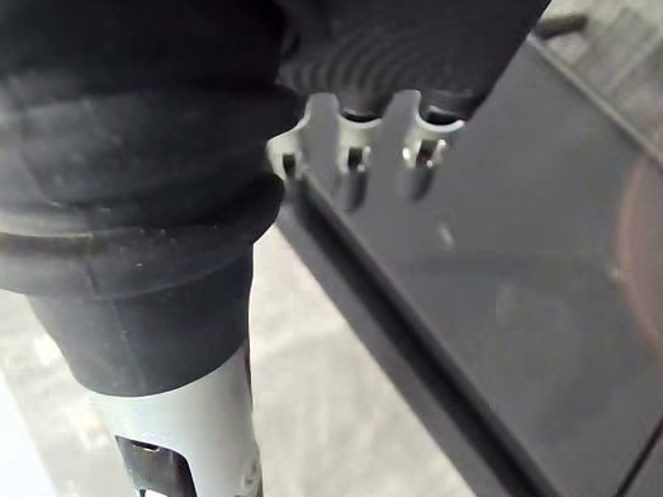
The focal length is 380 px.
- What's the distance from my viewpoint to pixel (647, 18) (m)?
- 0.48 meters
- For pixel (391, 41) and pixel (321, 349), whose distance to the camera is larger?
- pixel (321, 349)
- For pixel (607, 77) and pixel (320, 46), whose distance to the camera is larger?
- pixel (607, 77)
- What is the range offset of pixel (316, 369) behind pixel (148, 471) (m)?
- 0.10 meters
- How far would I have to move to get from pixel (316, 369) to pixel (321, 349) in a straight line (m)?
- 0.01 meters
